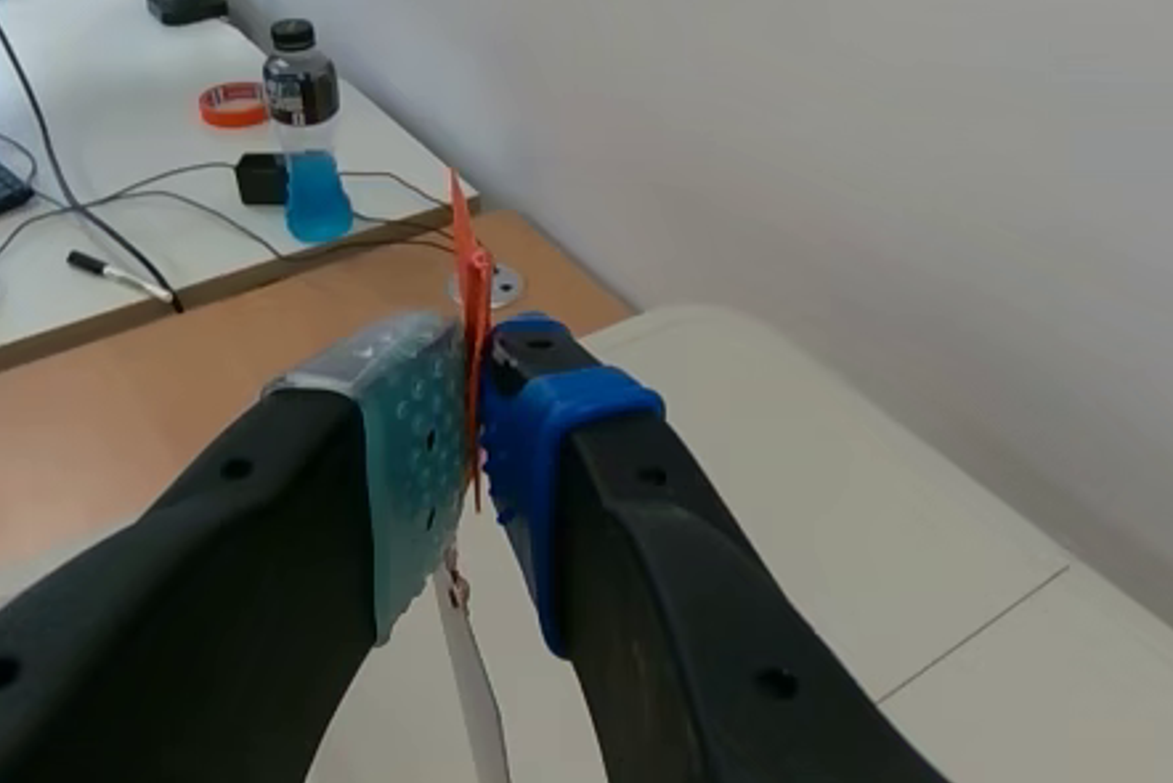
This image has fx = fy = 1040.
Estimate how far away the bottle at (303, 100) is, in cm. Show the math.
Physical span ≈ 22.8 cm
Endpoints: (289, 19), (327, 239)
Span in pixels = √((327 - 289)² + (239 - 19)²) = 223 px
Depth = focal length · physical span / span in pixels = 1040 · 22.8 / 223 = 106.3 cm
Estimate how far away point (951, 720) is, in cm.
42.9
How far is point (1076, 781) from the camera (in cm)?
40.8
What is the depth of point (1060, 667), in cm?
44.9
